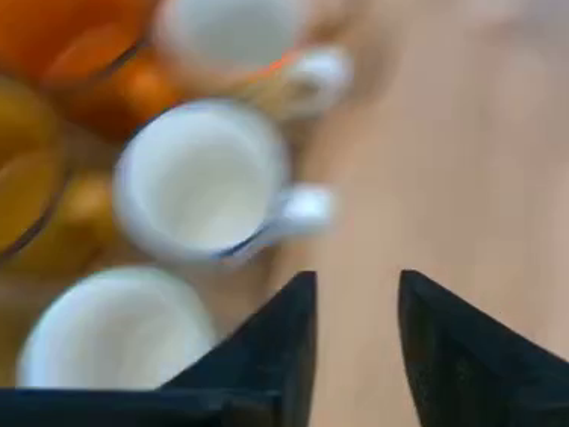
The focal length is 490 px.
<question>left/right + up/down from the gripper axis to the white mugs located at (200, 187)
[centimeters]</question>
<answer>Left 6.6 centimeters; down 2.1 centimeters</answer>
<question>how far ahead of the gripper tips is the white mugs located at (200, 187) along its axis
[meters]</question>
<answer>0.140 meters</answer>
